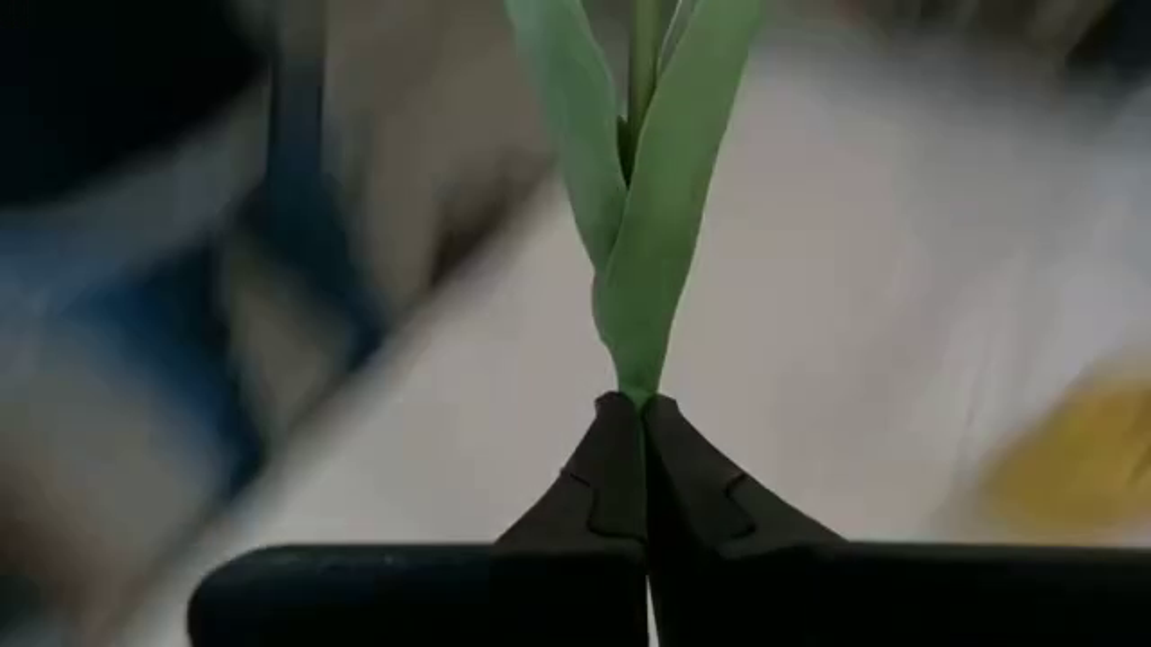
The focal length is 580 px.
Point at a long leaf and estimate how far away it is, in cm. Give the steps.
Location: (689, 114)
Endpoints: (632, 184), (703, 204)
Apparent size = sqrt((703 - 632)^2 + (204 - 184)^2) = 74 px
Actual size: about 1.4 cm
Depth = focal length * actual size / apparent size = 580 * 1.4 / 74 = 11.0 cm
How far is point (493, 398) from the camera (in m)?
0.354
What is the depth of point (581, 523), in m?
0.061
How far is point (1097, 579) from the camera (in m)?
0.034
